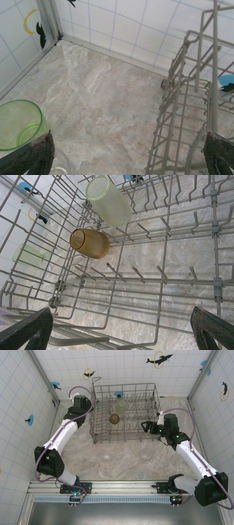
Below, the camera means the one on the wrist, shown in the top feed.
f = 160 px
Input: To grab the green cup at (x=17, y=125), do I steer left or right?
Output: Left.
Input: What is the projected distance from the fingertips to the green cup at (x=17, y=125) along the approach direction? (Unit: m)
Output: Around 0.169 metres.
